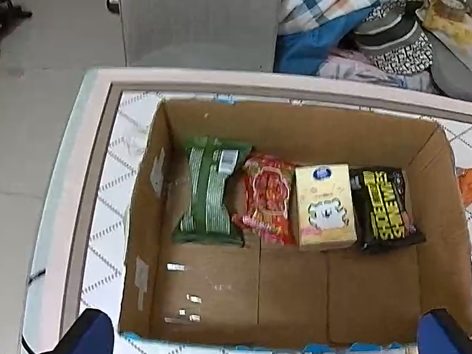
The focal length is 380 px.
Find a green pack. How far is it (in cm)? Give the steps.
Pixel: (214, 158)
Edge pixels: (207, 243), (216, 138)
Apparent span = √((216 − 207)² + (243 − 138)²) = 105 px
Physical span ≈ 12.4 cm
Distance = focal length × physical span ÷ apparent span = 380 × 12.4 ÷ 105 = 44.9 cm
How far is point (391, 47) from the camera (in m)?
1.024
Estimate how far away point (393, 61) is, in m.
1.060
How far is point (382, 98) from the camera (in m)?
0.561
